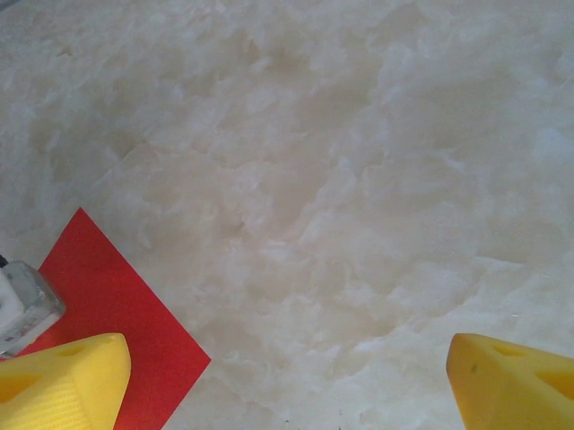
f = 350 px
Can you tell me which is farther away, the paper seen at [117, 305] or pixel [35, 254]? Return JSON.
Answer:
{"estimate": "pixel [35, 254]"}
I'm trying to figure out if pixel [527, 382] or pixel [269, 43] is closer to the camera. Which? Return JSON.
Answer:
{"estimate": "pixel [527, 382]"}
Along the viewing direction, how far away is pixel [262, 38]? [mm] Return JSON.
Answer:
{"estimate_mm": 281}
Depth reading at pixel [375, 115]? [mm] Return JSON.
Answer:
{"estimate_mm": 231}
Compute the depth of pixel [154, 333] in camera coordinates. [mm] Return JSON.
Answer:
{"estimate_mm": 263}
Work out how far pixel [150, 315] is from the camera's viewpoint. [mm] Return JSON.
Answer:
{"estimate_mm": 268}
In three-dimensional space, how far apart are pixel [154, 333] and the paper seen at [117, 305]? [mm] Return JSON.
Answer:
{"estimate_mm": 45}
